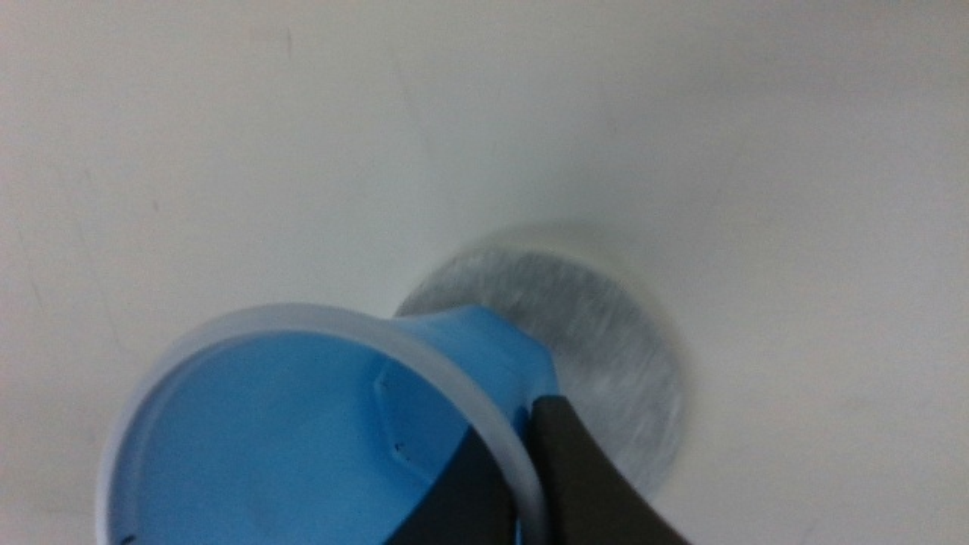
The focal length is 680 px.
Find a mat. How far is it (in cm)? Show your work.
Pixel: (606, 333)
Edges: (455, 259), (682, 426)
Size in pixels = √((682 − 455)² + (426 − 259)²) = 282 px
Actual size ≈ 7.9 cm
Distance from the camera = focal length × actual size / size in pixels = 680 × 7.9 / 282 = 19.0 cm
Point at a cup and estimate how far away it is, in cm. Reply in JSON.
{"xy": [305, 441], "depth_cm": 17.3}
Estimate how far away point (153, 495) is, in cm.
15.1
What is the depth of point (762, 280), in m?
0.185
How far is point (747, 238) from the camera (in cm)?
18.6
